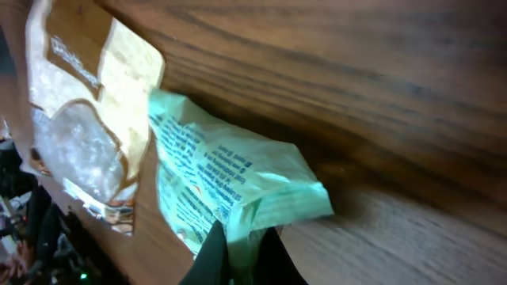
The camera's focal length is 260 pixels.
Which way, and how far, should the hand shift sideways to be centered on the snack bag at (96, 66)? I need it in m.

0.106 metres left

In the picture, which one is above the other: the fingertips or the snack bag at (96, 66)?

The snack bag at (96, 66)

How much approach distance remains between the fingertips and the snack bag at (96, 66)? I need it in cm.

10.5 centimetres

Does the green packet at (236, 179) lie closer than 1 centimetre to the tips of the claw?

No

